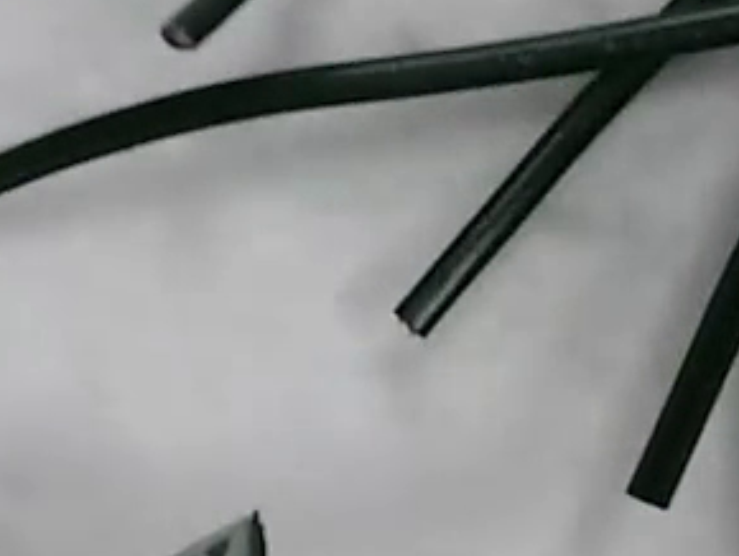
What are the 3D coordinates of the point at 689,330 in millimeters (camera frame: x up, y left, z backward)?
(-7, -40, -145)

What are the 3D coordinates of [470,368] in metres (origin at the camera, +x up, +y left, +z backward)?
(-0.012, -0.013, -0.148)

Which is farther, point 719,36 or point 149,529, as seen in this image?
point 149,529

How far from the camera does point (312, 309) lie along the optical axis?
0.486 ft

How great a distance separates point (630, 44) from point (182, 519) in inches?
3.27

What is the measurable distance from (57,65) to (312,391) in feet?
0.17

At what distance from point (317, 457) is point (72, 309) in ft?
0.12

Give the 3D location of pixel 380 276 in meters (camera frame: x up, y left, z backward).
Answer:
(0.000, -0.001, -0.147)

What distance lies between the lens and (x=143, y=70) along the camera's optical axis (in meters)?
0.15

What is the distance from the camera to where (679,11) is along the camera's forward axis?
133 mm

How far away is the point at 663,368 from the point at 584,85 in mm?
37

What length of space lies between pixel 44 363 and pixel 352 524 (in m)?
0.05

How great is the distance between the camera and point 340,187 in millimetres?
146

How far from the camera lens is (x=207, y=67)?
0.475 ft

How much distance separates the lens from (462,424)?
14.9cm

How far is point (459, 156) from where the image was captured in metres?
0.14

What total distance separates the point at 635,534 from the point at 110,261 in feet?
0.25

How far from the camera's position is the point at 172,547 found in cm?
15.5

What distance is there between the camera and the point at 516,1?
0.14 metres
